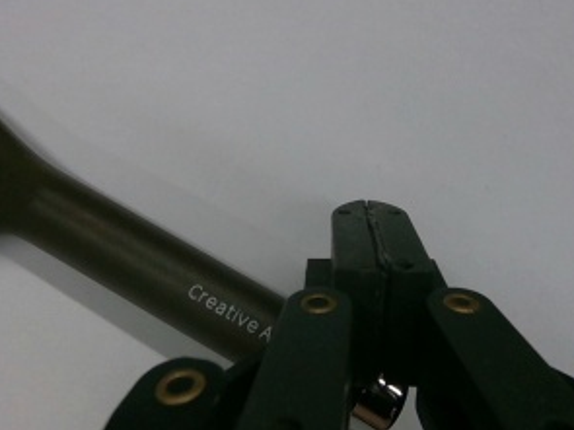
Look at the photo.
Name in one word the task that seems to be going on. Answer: Grasping
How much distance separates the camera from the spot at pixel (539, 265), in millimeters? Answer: The spot at pixel (539, 265) sits about 136 millimetres away.
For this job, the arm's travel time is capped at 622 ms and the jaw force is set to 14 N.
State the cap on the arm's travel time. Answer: The arm's travel time is capped at 622 ms.
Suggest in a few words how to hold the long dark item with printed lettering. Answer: Grip firmly around its shaft
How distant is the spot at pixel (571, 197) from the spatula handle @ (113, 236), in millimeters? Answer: About 157 millimetres, straight-line.
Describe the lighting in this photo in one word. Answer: Dim
